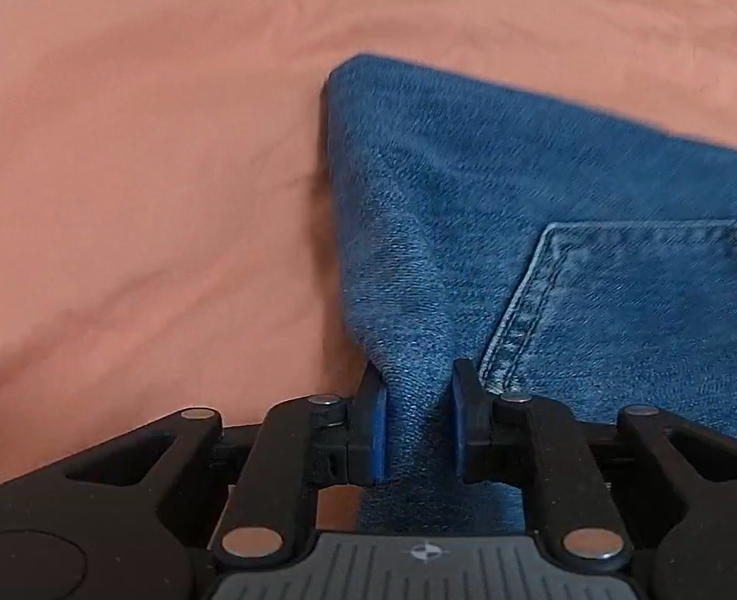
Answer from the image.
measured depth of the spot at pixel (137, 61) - 19.4 centimetres
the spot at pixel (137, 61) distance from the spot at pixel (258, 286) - 10.5 centimetres
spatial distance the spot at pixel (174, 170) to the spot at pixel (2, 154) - 6.4 centimetres
